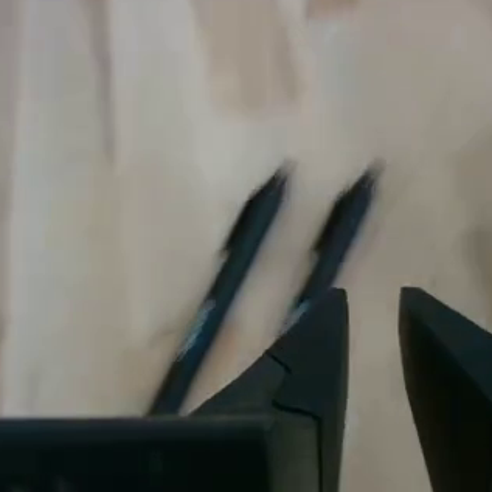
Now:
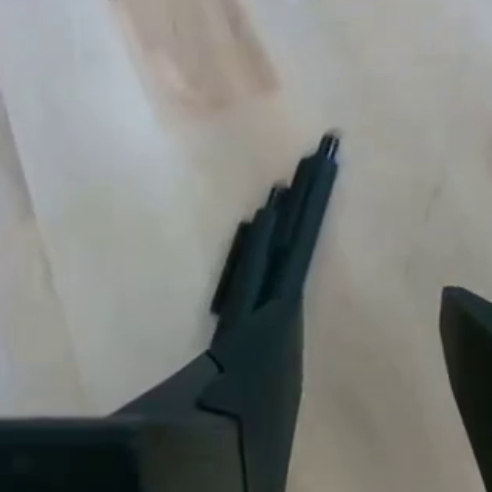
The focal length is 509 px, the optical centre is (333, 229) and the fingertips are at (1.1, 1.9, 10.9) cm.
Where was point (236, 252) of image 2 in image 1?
[243, 218]
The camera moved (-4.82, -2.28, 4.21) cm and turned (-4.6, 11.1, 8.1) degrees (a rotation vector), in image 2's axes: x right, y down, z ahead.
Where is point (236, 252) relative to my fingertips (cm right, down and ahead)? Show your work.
Match in image 1: (243, 218)
Lens distortion: small
Corrected for the turn = (243, 218) rotated by (4.6, -11.1, -8.1) degrees = (132, 196)
Disparity in x = 132 - 236 = -104 px
Pixels from centre = 132 - 333 = -201 px
Depth = (focal length * move right - pixels from centre * move ahead) / disparity = (509 * (-4.82) - (-201) * 4.21) / (-104) = (-2453.38 - (-846.21)) / (-104) = -1607.17 / (-104) = 15.5 cm
Right of the camera = (x - centre x) * depth / focal length = (236 - 333) * 15.5 / 509 = -3.0 cm
Down from the camera = (y - centre y) * depth / focal length = (252 - 229) * 15.5 / 509 = 0.7 cm
From the fingertips = (right, down, depth) - fingertips = (-3.0, 0.7, 15.5) - (1.1, 1.9, 10.9) = (-4.1, -1.2, 4.6) cm
Is that point where the fingertips would close? no
